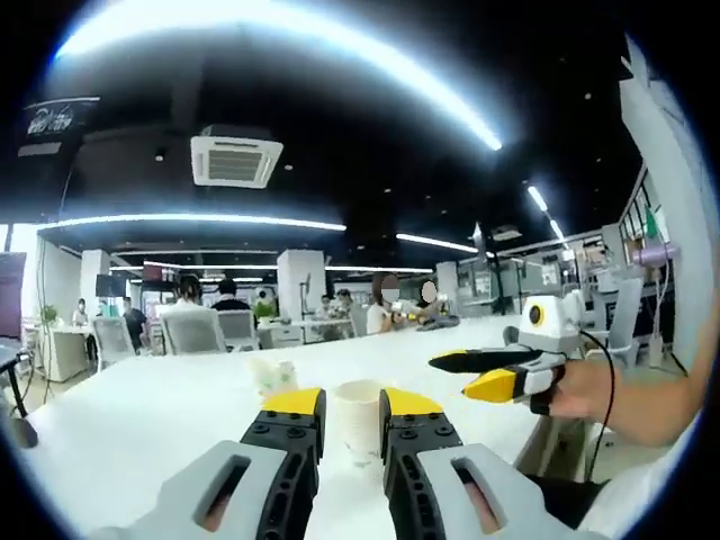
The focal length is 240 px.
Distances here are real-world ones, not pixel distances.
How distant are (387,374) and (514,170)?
3545 millimetres

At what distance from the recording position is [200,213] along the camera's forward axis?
3282 mm

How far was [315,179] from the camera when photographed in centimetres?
293.1

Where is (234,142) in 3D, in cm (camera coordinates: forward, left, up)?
(168.8, 111.7, 126.6)

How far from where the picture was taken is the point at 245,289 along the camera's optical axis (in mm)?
5587

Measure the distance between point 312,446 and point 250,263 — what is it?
6.206 m

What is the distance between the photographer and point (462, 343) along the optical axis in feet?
2.982

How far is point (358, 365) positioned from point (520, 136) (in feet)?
9.995

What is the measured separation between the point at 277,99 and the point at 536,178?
12.360 ft

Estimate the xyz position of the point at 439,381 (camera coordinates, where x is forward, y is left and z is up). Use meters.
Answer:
(0.522, -0.200, -0.245)

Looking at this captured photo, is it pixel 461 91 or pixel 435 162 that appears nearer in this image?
pixel 461 91

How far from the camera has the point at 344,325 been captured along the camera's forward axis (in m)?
3.572

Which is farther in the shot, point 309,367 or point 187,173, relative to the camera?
point 187,173

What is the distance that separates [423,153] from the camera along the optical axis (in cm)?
250.4

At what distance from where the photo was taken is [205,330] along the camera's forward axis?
47.78 inches

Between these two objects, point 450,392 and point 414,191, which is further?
point 414,191

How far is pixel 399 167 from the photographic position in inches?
109.04
